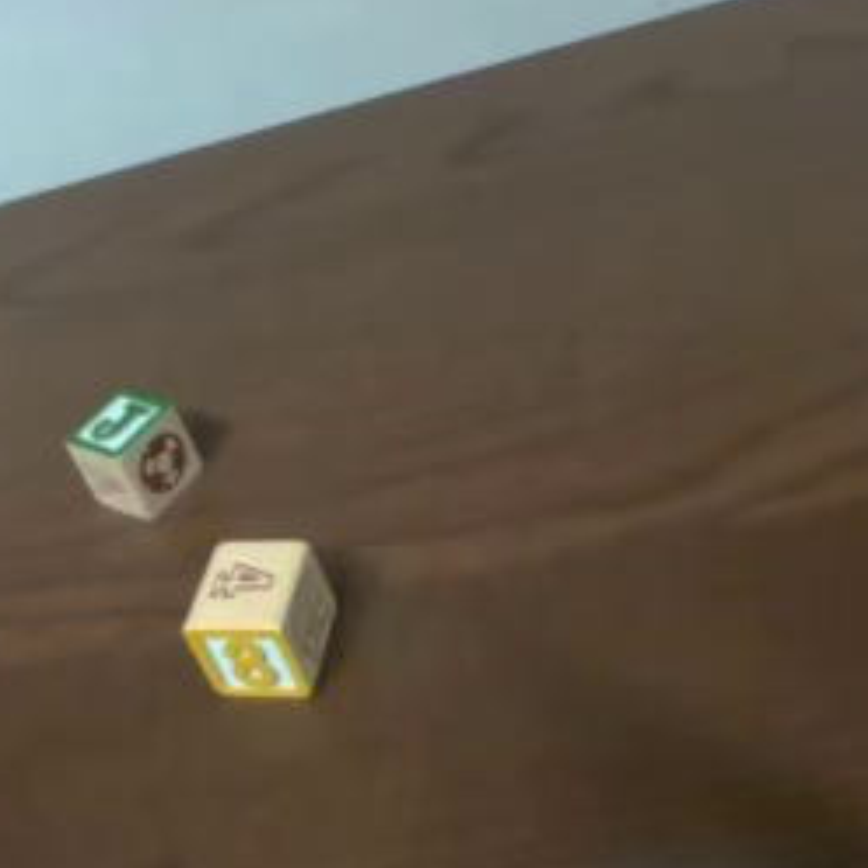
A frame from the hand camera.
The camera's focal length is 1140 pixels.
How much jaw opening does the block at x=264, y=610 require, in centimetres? 4.2 cm
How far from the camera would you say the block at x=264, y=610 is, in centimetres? 30.1 cm
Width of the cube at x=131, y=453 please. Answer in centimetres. 4.0 cm
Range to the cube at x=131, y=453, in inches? 14.9 in
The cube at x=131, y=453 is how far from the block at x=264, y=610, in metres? 0.097 m
